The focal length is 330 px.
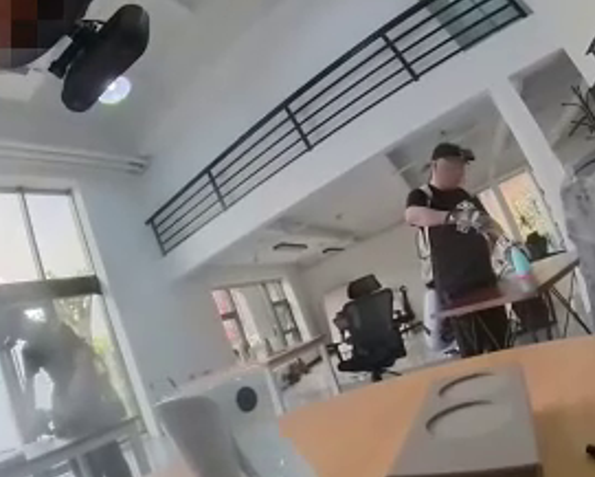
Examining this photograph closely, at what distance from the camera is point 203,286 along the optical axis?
23.803 feet

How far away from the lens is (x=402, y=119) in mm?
4783

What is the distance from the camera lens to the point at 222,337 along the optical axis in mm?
7024

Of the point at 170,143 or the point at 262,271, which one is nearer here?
the point at 170,143

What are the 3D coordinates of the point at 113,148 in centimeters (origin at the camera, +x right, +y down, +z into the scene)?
(-370.3, -212.6, 645.9)

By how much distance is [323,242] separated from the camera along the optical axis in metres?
8.32

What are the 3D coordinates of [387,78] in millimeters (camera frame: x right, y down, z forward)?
(1331, -2212, 4930)

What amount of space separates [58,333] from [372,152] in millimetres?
5497

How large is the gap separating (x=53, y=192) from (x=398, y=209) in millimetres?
7594

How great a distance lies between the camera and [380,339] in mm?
3510

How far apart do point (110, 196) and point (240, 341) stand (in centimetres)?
441.8

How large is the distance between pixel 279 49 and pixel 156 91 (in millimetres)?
2628

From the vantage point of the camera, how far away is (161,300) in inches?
237.03

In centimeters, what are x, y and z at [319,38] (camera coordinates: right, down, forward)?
(51.4, -309.2, 534.1)

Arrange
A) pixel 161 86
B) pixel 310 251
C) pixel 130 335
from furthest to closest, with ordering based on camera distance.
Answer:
pixel 310 251, pixel 161 86, pixel 130 335

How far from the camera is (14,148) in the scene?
4.34m

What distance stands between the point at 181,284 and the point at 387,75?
519.6cm

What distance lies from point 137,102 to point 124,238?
2919 millimetres

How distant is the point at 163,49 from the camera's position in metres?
5.93

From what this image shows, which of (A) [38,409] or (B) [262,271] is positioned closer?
(A) [38,409]

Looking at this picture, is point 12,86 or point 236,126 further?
point 236,126

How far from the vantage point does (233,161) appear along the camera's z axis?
5.92 metres

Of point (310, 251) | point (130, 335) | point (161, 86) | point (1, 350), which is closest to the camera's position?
point (1, 350)
